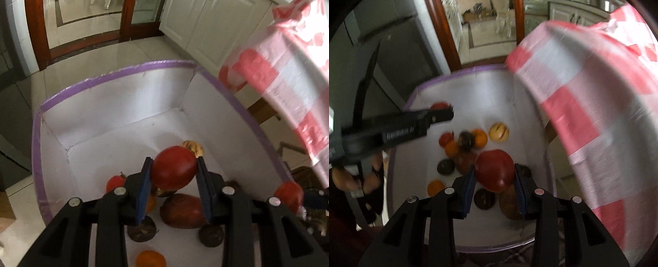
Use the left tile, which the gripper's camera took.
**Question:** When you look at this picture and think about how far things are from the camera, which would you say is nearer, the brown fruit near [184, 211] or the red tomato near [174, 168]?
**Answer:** The red tomato

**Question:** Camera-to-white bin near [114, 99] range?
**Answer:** Roughly 20.8 centimetres

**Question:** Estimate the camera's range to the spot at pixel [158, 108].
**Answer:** Roughly 28.3 centimetres

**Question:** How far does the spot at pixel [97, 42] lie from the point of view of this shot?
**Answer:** Roughly 105.3 centimetres

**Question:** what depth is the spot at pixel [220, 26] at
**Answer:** Roughly 72.5 centimetres

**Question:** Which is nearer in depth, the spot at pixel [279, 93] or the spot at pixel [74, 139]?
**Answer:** The spot at pixel [279, 93]

